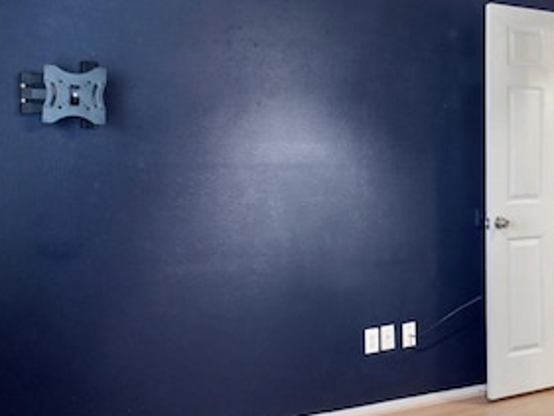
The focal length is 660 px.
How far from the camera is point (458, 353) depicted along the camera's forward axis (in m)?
3.44

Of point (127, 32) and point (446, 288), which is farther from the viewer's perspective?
point (446, 288)

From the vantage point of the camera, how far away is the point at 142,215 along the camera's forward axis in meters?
2.92

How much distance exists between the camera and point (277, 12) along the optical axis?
10.0ft

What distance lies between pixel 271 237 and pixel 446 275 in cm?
99

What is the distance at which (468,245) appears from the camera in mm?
3425

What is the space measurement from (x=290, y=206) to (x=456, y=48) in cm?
124

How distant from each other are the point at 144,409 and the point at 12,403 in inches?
19.3

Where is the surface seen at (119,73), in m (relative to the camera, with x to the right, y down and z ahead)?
(-0.63, -0.56, 2.87)

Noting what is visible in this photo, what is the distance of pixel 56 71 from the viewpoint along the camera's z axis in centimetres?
274

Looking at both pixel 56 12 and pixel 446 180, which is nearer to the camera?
pixel 56 12

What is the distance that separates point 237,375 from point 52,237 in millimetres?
985

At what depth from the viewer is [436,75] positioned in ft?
10.9

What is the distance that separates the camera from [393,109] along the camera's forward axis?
10.7ft

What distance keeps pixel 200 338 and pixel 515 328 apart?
1594 millimetres

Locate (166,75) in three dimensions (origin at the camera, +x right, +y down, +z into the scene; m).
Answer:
(-0.45, -0.57, 2.92)

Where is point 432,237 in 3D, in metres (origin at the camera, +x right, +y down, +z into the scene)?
(0.81, 0.15, 3.36)

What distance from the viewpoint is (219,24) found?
9.76 ft

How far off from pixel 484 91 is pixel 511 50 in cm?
26

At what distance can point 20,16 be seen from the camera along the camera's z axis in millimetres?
2745
